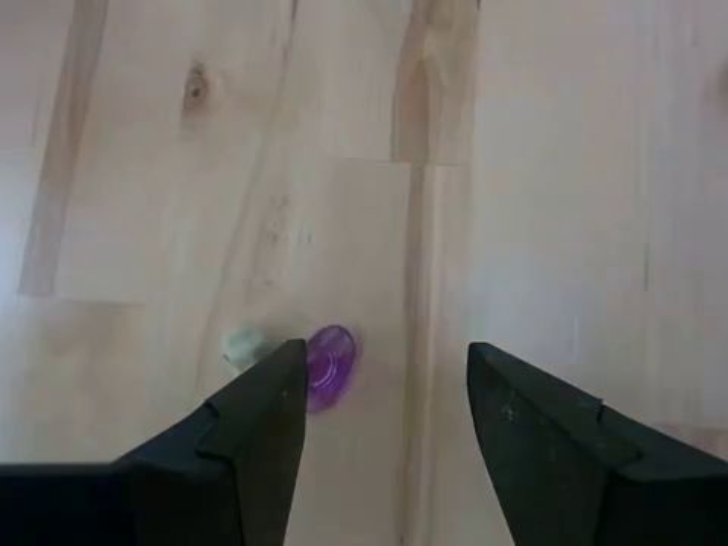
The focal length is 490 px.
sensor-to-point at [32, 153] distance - 150 mm
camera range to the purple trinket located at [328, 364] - 131 mm
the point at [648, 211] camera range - 132 mm
